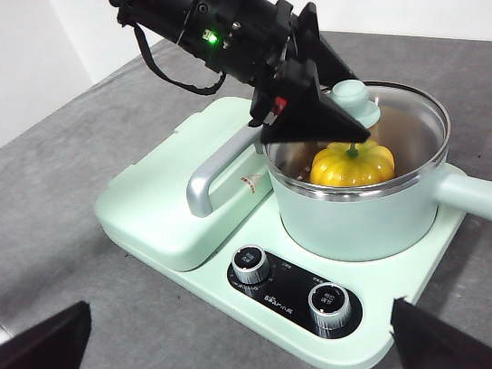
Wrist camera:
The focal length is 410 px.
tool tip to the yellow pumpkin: 11.7 in
